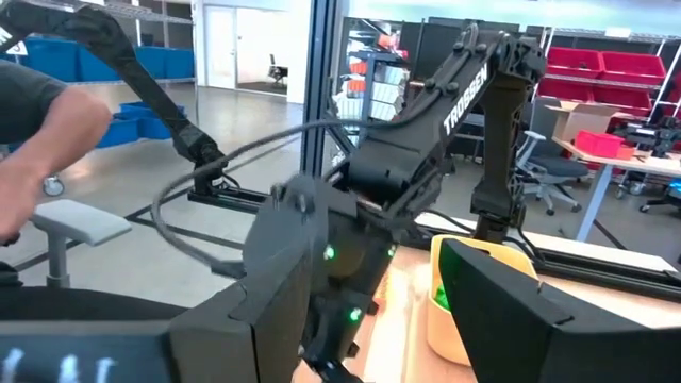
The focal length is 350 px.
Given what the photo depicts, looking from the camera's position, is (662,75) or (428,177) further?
(662,75)

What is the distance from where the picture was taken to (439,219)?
0.791m

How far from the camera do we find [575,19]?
12.115ft

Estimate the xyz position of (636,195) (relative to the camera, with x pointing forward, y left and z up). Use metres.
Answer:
(3.823, -3.301, -0.023)

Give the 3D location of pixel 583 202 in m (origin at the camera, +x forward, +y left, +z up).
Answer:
(3.322, -2.348, -0.092)

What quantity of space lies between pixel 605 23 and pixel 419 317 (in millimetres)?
4604

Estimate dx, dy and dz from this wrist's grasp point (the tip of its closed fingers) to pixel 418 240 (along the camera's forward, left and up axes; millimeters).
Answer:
(554, -137, -73)

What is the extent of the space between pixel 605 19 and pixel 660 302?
4330 millimetres

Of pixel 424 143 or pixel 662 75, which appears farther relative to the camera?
pixel 662 75

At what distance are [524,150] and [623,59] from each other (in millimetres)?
1419

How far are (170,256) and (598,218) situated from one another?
3514mm

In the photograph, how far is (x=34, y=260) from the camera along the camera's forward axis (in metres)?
1.756

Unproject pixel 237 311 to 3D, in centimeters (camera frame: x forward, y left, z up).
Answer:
(6.2, 1.9, -2.1)

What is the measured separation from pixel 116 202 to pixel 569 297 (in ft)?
9.918

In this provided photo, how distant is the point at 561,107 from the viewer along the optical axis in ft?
8.536

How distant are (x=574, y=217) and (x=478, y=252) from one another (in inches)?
141.35

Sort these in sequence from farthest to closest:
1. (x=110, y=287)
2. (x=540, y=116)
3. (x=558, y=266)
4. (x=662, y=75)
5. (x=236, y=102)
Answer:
(x=236, y=102)
(x=662, y=75)
(x=540, y=116)
(x=110, y=287)
(x=558, y=266)

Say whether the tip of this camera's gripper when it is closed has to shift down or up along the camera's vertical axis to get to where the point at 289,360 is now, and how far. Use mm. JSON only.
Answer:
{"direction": "down", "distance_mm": 21}

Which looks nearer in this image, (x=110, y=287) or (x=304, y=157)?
(x=304, y=157)

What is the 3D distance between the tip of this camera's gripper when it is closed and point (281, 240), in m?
0.119

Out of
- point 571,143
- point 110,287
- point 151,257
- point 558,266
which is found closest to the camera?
point 558,266

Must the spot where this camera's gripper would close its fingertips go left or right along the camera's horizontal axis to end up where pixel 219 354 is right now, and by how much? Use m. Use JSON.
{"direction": "left", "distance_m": 0.027}

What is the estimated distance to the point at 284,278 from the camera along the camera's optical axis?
0.076 m

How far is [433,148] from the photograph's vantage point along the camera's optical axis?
10.98 inches

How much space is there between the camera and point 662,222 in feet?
10.314

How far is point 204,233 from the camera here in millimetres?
2205

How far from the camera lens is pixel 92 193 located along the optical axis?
2.671m
